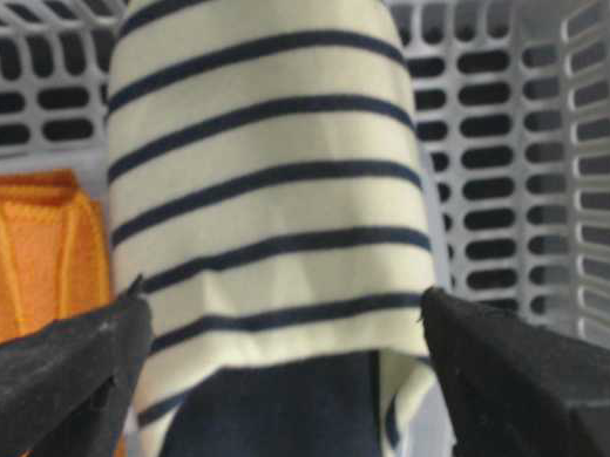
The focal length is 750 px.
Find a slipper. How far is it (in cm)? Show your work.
Pixel: (270, 199)
Edges: (114, 278), (432, 251)
Apparent size = √((432 − 114)² + (278 − 251)²) = 319 px
Real size ≈ 9.1 cm
Distance = focal length × real size ÷ apparent size = 750 × 9.1 ÷ 319 = 21.4 cm
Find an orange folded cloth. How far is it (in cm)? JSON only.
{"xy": [11, 270], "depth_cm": 24.3}
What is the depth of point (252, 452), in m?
0.23
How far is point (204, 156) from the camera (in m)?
0.20
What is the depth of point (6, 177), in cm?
24.9
